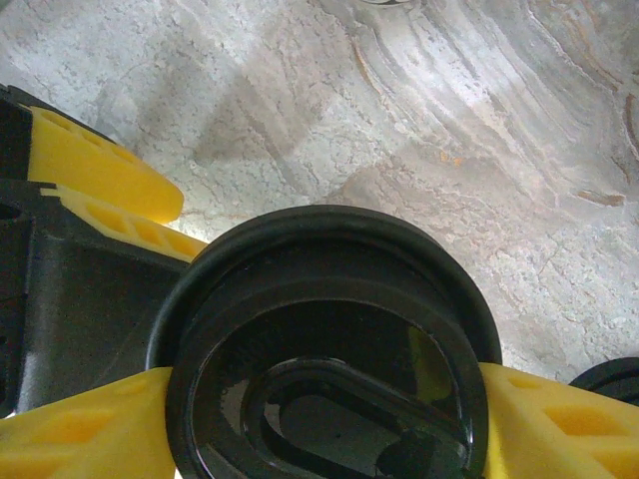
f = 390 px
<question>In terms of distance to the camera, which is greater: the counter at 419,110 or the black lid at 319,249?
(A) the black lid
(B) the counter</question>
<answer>B</answer>
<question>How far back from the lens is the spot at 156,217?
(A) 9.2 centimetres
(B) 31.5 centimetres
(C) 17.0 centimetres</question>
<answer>C</answer>
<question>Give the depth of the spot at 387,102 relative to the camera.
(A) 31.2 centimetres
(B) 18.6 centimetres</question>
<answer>B</answer>
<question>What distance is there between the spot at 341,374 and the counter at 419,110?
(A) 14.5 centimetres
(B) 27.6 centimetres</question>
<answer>A</answer>
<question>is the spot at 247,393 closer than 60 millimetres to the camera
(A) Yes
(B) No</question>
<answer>B</answer>
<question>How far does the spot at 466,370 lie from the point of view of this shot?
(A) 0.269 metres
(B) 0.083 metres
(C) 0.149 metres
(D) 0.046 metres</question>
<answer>B</answer>
